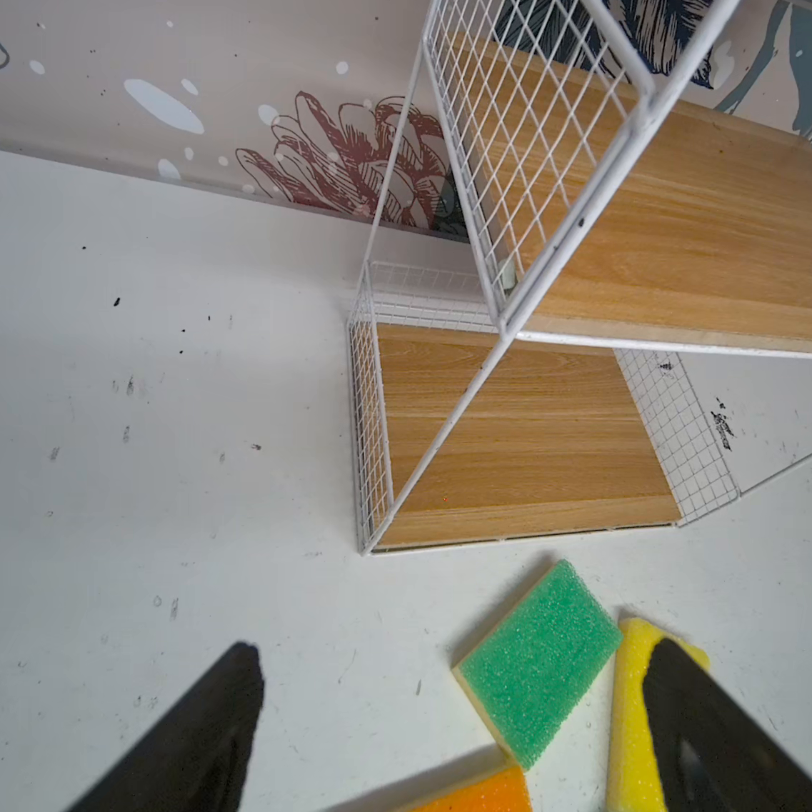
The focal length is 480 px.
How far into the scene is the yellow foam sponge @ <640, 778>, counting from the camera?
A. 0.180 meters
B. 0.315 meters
B
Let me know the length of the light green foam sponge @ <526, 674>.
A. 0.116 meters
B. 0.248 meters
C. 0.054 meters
A
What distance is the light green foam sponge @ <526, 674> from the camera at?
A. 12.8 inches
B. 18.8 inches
A
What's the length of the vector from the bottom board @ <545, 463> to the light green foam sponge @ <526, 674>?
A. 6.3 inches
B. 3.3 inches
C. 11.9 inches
A
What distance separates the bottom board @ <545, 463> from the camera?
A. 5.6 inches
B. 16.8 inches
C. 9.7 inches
B
